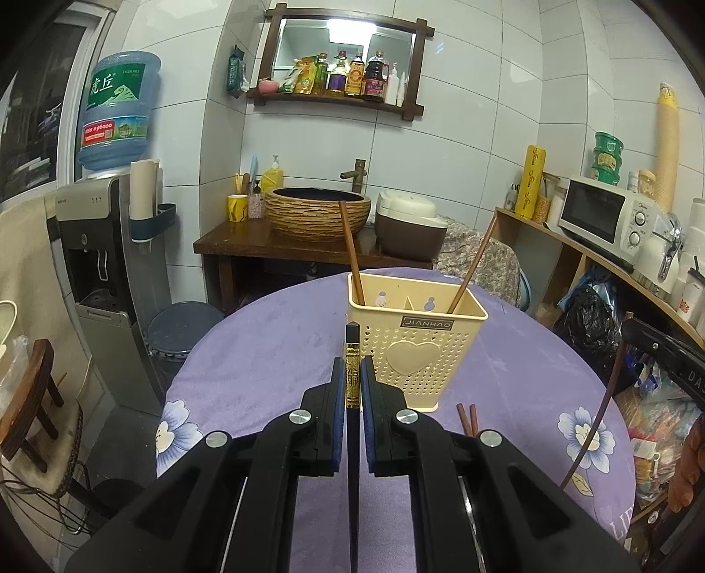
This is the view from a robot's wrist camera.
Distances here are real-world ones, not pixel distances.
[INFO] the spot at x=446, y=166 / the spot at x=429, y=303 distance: 108 centimeters
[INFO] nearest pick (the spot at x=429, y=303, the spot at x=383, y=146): the spot at x=429, y=303
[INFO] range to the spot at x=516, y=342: 48 centimeters
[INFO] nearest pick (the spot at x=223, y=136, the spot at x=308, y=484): the spot at x=308, y=484
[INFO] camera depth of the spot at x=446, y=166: 112 centimeters
